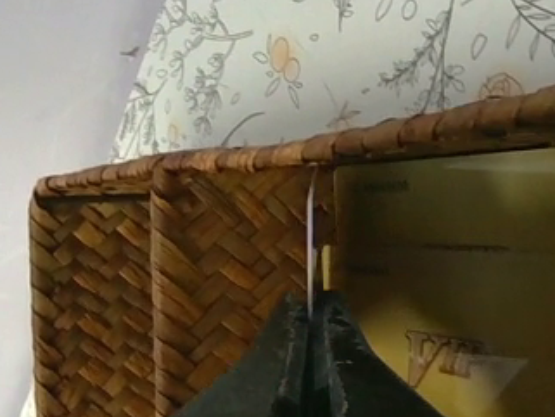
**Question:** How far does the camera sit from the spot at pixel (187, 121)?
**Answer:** approximately 34.6 centimetres

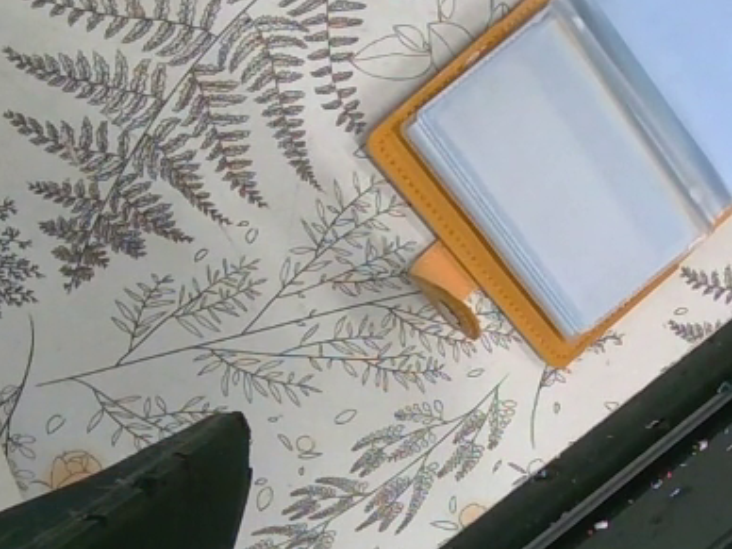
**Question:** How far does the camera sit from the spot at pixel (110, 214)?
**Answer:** approximately 26.4 centimetres

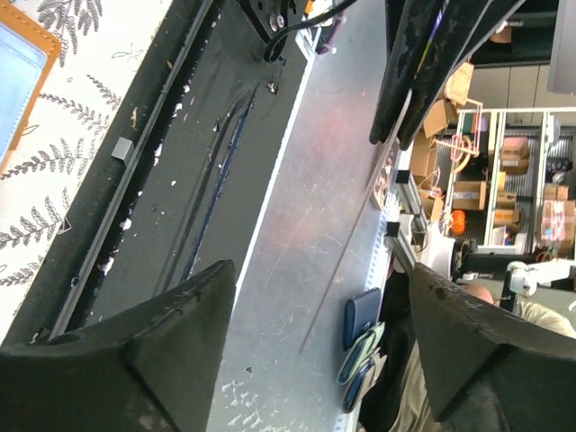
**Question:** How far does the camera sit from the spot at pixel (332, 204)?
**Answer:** approximately 48.9 centimetres

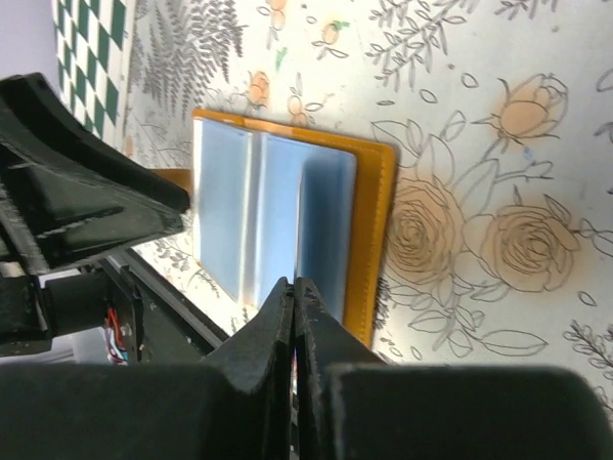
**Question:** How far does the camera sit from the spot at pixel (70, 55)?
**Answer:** approximately 52.5 centimetres

